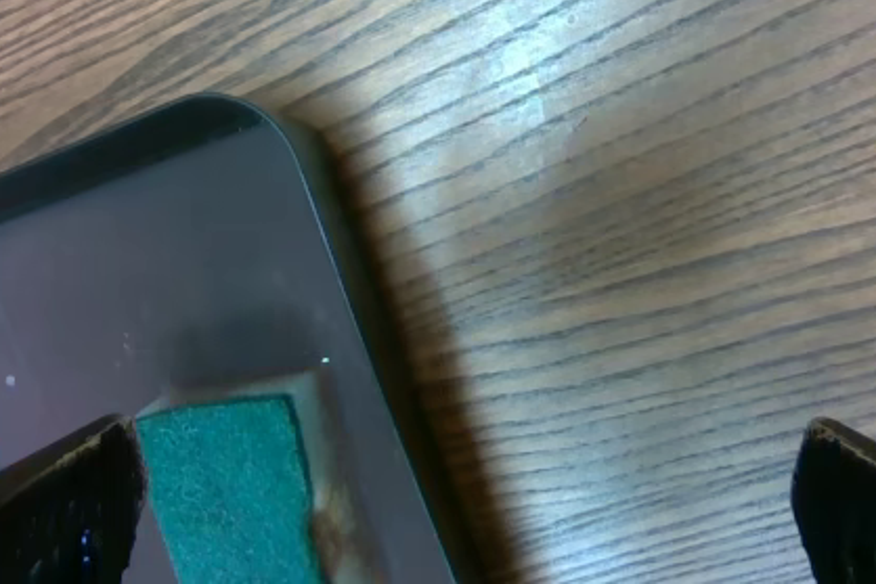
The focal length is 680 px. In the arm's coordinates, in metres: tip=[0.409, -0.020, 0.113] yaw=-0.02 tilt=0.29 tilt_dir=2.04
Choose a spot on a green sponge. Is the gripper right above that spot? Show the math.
Green sponge: pixel (223, 448)
Spot straight below the gripper: (520, 254)
Offset right in the picture ≈ -0.087 m
Offset up in the picture ≈ -0.059 m
Picture right, in the arm's axes = (cos(yaw), sin(yaw)) = (cos(-0.02), sin(-0.02)) = (1.000, -0.020)
Picture up, in the arm's axes = (-sin(yaw), cos(yaw)) = (0.020, 1.000)
Move = offset right · picture right + offset up · picture up = -0.087 · (1.000, -0.020) + (-0.059) · (0.020, 1.000) = (-0.088, -0.057) m
Goal = tip + move = (0.409, -0.020) + (-0.088, -0.057) = (0.321, -0.077) m
Length of the move = √((-0.088)² + (-0.057)²) = 0.105 m
Lined up (within 0.02 m)? 0.105 ≥ 0.02, so no
